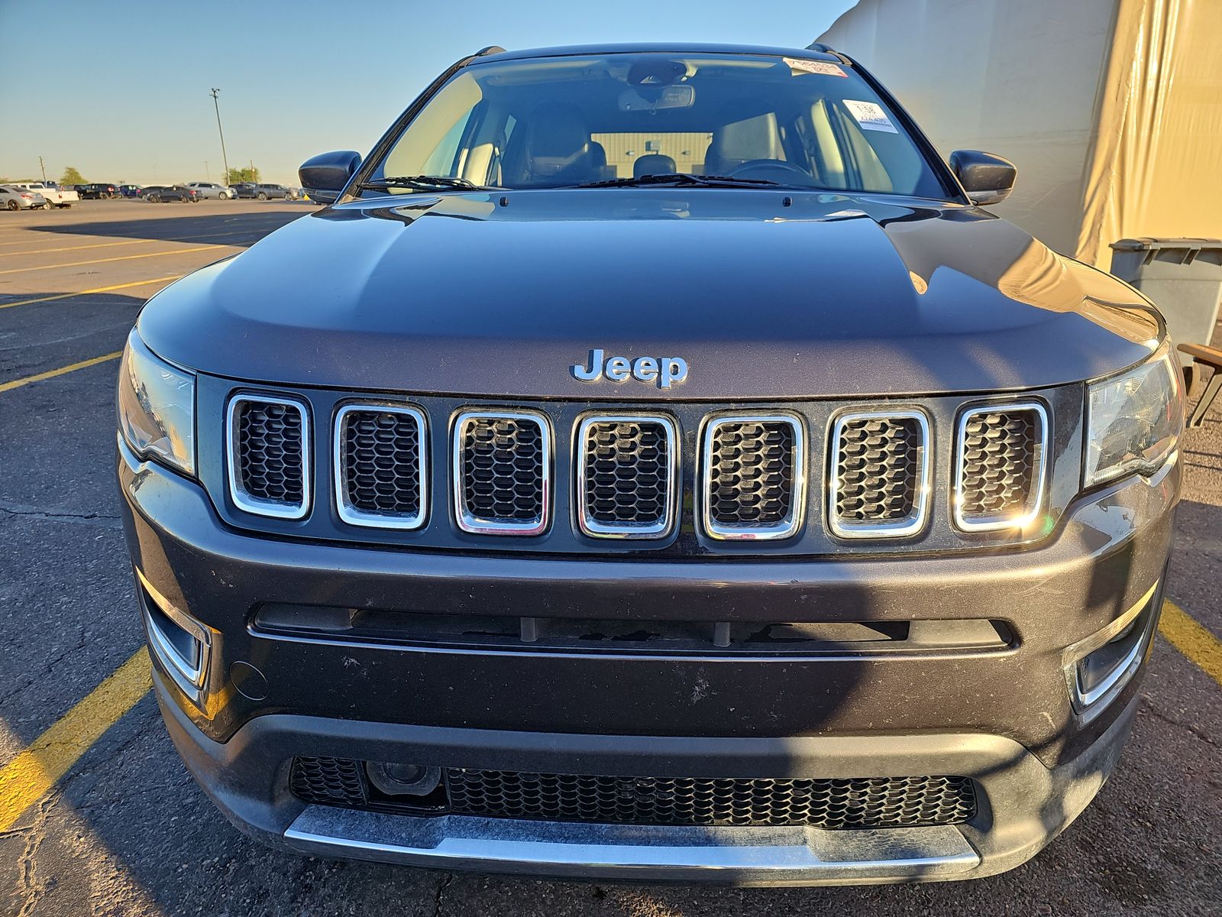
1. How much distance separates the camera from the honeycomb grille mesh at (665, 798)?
Its depth is about 6.0 feet.
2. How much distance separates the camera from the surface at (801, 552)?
Its depth is about 5.5 feet.
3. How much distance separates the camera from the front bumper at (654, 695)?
Its depth is about 5.6 feet.
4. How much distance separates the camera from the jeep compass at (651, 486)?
Its depth is about 5.6 feet.
